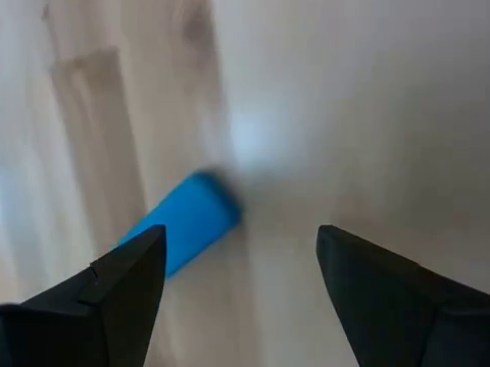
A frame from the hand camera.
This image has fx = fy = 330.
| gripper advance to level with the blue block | 1.7 cm |
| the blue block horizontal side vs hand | left |
